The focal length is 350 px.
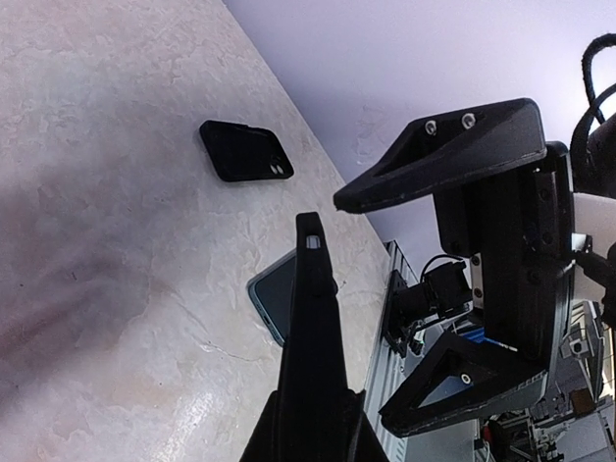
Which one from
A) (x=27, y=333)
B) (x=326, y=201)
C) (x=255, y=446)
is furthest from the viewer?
(x=326, y=201)

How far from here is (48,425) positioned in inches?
4.98

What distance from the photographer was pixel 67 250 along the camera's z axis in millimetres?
184

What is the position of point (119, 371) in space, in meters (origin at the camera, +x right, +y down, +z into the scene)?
(-0.116, 0.086, 0.180)

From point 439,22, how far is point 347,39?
0.629ft

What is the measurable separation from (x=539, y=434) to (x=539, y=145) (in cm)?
372.8

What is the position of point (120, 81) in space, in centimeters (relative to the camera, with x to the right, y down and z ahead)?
(-18.1, -14.4, 27.9)

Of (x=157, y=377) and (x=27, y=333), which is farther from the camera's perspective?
(x=157, y=377)

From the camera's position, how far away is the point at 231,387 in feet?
0.81

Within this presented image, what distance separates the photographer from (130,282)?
0.710ft

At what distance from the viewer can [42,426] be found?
124 mm

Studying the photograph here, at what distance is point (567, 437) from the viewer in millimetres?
2293

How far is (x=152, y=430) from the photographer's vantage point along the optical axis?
178 mm

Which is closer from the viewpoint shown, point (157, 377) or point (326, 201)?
point (157, 377)

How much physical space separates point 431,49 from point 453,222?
1.909ft

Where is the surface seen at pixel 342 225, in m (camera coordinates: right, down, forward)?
(0.058, -0.010, 0.574)

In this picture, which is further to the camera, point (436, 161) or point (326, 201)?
point (326, 201)

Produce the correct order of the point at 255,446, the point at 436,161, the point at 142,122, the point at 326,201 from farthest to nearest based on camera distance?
1. the point at 326,201
2. the point at 142,122
3. the point at 436,161
4. the point at 255,446

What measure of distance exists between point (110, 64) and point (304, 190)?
320 millimetres

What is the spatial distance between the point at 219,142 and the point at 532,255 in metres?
0.33

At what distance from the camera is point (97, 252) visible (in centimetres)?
20.3

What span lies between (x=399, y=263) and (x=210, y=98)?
530 millimetres

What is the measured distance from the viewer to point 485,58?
1.841 ft
